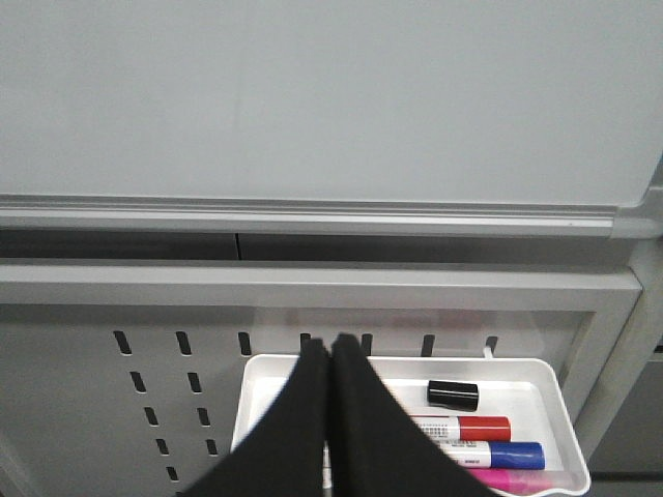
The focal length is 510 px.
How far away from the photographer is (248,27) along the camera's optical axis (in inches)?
8.08

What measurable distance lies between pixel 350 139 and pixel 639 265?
0.182 metres

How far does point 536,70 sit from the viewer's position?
215 millimetres

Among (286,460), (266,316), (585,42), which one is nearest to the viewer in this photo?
(286,460)

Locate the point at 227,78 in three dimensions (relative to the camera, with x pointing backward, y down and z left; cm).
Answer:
(-21.8, -6.8, 4.6)

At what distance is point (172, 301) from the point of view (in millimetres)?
295

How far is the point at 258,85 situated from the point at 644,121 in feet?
0.566

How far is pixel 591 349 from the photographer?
0.330 meters

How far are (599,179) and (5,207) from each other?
0.295m

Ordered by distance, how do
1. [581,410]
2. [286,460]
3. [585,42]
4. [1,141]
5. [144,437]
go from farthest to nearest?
[144,437] → [581,410] → [1,141] → [585,42] → [286,460]

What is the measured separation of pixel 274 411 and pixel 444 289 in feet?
0.726

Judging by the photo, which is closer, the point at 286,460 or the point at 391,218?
the point at 286,460

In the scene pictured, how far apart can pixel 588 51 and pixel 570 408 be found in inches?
10.07

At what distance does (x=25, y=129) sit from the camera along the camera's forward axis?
0.233 metres

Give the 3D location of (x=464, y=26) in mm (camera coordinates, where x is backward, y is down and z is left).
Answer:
(-205, -85, -52)

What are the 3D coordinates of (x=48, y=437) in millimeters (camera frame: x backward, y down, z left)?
(-405, 158, 228)

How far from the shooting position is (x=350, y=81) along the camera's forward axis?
0.717ft

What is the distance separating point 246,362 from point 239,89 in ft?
0.654

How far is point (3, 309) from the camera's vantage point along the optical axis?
1.029 ft

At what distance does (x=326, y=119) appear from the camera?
229 millimetres

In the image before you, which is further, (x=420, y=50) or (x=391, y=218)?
(x=391, y=218)

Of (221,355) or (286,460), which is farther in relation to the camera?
(221,355)

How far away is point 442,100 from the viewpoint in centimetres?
22.4
